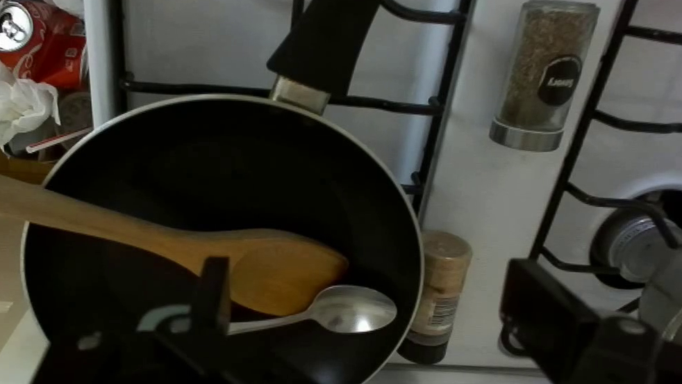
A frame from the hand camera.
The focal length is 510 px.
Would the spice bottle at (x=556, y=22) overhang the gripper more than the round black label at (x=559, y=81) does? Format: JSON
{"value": "yes"}
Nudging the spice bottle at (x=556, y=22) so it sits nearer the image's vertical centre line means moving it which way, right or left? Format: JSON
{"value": "left"}
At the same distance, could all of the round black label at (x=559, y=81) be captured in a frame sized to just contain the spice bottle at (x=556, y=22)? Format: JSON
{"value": "yes"}
